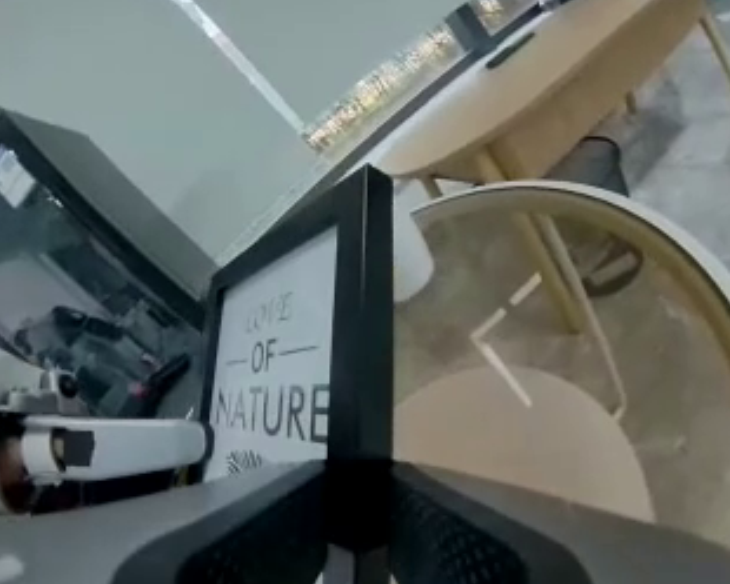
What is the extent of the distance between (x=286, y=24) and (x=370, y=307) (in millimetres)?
1350

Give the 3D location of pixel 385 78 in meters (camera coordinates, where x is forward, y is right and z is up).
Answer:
(1.317, 0.083, 0.865)

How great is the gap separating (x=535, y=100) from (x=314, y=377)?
510 millimetres

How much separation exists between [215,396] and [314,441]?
0.230ft

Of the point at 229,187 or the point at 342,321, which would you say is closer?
the point at 342,321

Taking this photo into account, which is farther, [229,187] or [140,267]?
[229,187]

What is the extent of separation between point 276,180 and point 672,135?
1.304 meters

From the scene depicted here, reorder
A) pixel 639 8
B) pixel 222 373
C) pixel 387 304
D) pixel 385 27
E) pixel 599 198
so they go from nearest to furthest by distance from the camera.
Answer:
1. pixel 387 304
2. pixel 222 373
3. pixel 599 198
4. pixel 639 8
5. pixel 385 27

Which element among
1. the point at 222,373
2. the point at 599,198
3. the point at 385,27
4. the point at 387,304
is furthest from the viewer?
the point at 385,27

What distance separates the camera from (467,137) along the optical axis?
1.686ft

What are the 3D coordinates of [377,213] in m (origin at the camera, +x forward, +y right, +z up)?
(0.125, 0.005, 0.028)

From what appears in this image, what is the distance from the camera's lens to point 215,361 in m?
0.169

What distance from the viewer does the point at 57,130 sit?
0.595 metres

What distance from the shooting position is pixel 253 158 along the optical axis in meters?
1.194

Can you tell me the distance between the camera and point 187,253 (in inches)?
32.39

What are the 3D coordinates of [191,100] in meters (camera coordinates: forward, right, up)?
(1.067, -0.596, 0.663)

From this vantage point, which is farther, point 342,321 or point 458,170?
point 458,170

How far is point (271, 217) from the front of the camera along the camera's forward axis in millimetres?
1361

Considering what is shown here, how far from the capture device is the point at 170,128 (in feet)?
3.549

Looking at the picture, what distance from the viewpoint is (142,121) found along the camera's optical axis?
41.23 inches

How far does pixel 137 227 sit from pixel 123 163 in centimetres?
67.6

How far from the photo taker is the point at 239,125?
114.1cm

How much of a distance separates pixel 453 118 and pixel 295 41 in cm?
78.3
